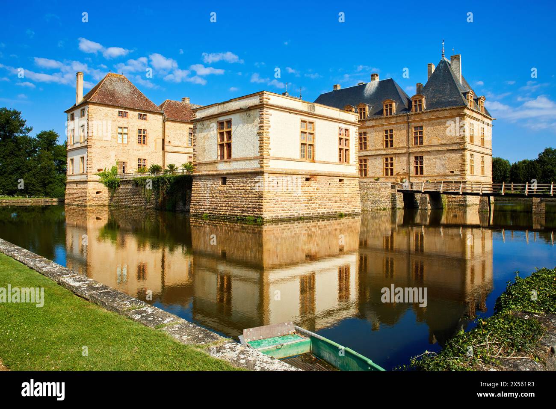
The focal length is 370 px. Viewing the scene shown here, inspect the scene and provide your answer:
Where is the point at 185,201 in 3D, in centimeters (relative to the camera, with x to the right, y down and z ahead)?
(-689, -24, 2795)

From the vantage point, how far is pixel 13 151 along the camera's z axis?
48.4 meters

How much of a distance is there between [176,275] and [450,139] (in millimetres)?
30218

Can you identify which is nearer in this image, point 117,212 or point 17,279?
point 17,279

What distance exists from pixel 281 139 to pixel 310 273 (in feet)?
41.1

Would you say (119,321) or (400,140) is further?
(400,140)

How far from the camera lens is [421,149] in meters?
34.4

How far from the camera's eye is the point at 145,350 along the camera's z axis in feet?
13.8

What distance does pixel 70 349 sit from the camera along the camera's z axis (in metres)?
4.16

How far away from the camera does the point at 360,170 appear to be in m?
39.4

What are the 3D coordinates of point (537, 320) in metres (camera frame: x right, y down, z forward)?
(3.42, 1.52, 4.92)

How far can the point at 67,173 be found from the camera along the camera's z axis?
129 ft

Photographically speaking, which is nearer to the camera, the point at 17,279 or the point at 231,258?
the point at 17,279

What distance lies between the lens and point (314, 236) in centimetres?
1546

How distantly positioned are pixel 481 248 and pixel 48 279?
12922mm

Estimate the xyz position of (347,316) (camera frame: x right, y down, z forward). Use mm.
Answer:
(1185, 1896, 6336)

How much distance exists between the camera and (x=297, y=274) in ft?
30.1

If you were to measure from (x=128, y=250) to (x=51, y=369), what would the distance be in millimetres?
9337

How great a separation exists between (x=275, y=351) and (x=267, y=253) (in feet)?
23.9

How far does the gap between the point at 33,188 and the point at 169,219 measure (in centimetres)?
3413

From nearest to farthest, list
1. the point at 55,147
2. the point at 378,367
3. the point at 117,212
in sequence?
the point at 378,367
the point at 117,212
the point at 55,147

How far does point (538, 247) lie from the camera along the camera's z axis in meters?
13.4

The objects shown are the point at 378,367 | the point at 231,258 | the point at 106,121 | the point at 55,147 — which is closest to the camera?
the point at 378,367
